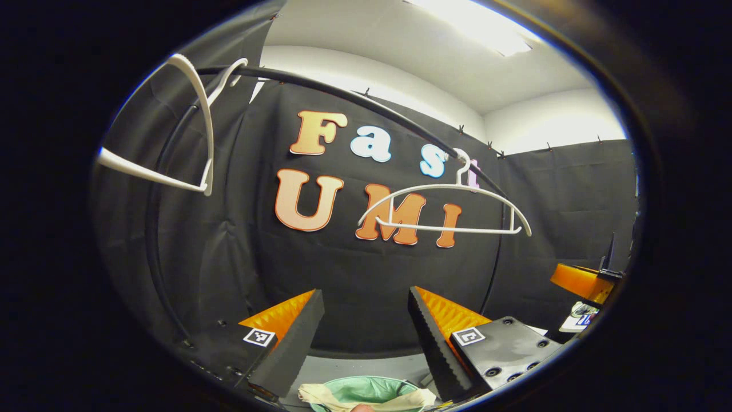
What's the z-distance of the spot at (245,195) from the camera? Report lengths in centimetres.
I'd say 76.4 centimetres.
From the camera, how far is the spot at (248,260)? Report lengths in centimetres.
That's 74.6 centimetres.
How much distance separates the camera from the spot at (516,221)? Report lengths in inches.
Close to 34.1 inches.
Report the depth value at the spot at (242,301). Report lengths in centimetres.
68.3 centimetres from the camera.
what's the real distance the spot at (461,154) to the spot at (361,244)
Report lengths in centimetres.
About 62.5 centimetres, straight-line.
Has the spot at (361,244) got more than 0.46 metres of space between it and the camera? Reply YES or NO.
YES.
